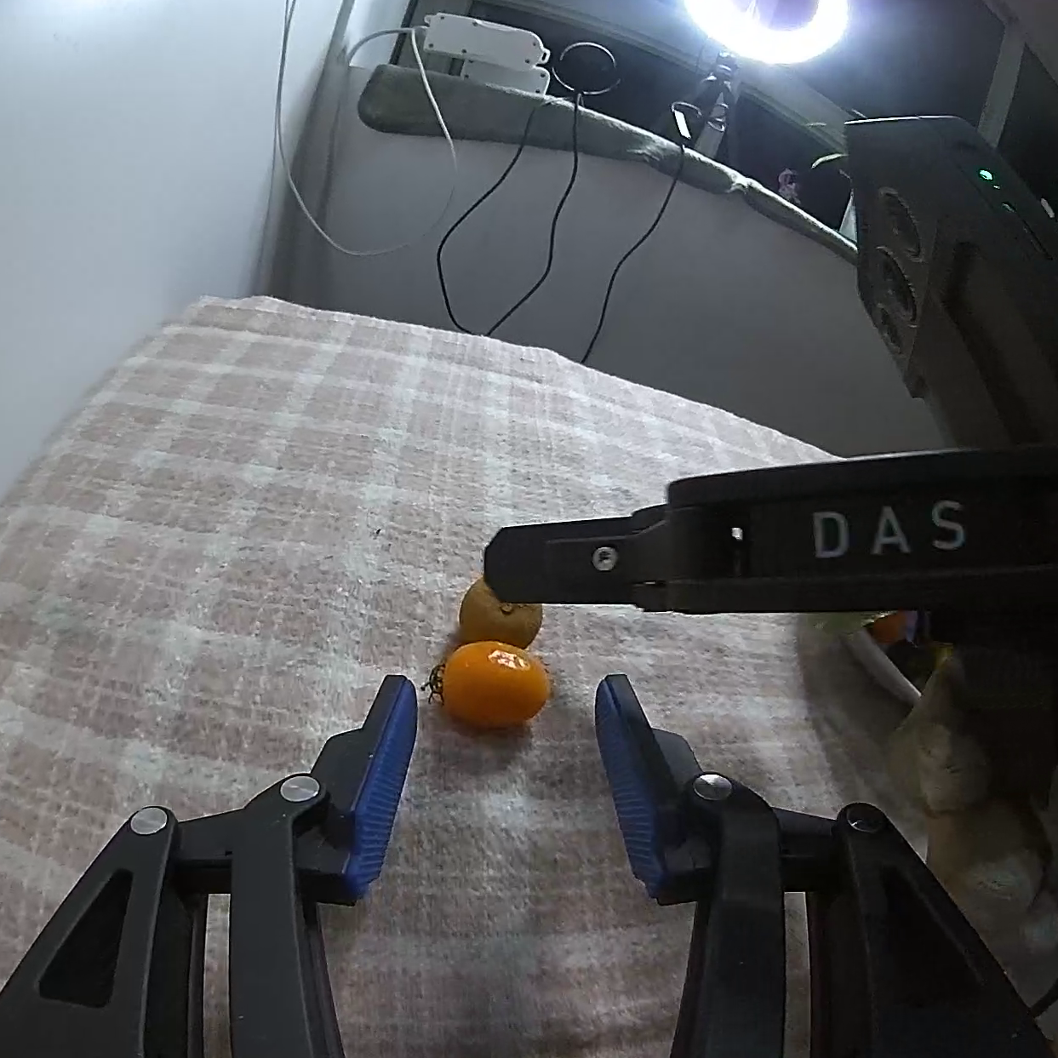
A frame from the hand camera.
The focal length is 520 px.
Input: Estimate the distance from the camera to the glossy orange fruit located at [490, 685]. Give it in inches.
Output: Approximately 5.3 in.
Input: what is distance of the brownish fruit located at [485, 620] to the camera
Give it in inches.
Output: The depth is 6.0 in.
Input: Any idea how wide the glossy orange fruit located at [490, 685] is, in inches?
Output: 1.1 in, roughly.
